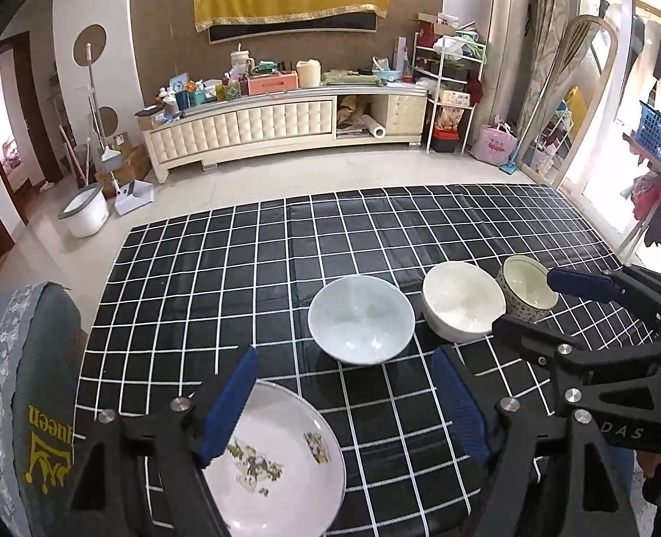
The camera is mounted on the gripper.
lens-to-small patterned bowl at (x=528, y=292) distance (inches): 13.8
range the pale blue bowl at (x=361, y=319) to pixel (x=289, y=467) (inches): 7.3
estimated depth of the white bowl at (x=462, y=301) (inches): 13.4
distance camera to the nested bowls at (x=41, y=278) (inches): No nested bowls visible
